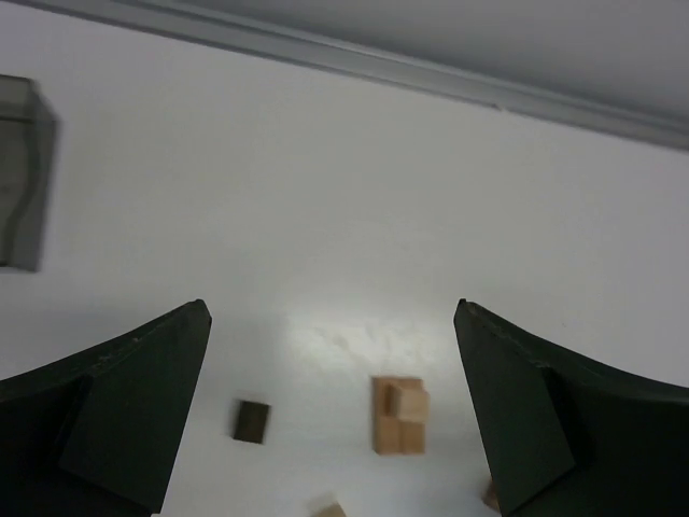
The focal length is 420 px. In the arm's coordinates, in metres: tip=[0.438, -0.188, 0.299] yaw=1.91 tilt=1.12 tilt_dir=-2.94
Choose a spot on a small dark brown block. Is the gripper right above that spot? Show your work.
Small dark brown block: at (252, 415)
Going straight down, the gripper lands at: (261, 342)
Error right in the image ≈ -0.007 m
Error up in the image ≈ -0.068 m
Image right, in the arm's axes = (cos(yaw), sin(yaw)) = (cos(1.91), sin(1.91)) = (-0.333, 0.943)
Image up, in the arm's axes = (-sin(yaw), cos(yaw)) = (-0.943, -0.333)
Move = error right × image right + error up × image up = -0.007 × (-0.333, 0.943) + (-0.068) × (-0.943, -0.333) = (0.066, 0.016) m
New position = tip + move = (0.438, -0.188) + (0.066, 0.016) = (0.504, -0.172) m
Distance to move = √(0.066² + 0.016²) = 0.068 m
Lined up (within 0.02 m)? 0.068 ≥ 0.02, so no
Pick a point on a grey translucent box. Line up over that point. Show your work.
Grey translucent box: at (27, 119)
Going straight down, the gripper lands at: (261, 342)
Error right in the image ≈ -0.225 m
Error up in the image ≈ 0.203 m
Image right, in the arm's axes = (cos(yaw), sin(yaw)) = (cos(1.91), sin(1.91)) = (-0.333, 0.943)
Image up, in the arm's axes = (-sin(yaw), cos(yaw)) = (-0.943, -0.333)
Move = error right × image right + error up × image up = -0.225 × (-0.333, 0.943) + 0.203 × (-0.943, -0.333) = (-0.117, -0.280) m
New position = tip + move = (0.438, -0.188) + (-0.117, -0.280) = (0.321, -0.468) m
Distance to move = √((-0.117)² + (-0.280)²) = 0.303 m
Lined up to begin with (within 0.02 m)? 0.303 ≥ 0.02, so no
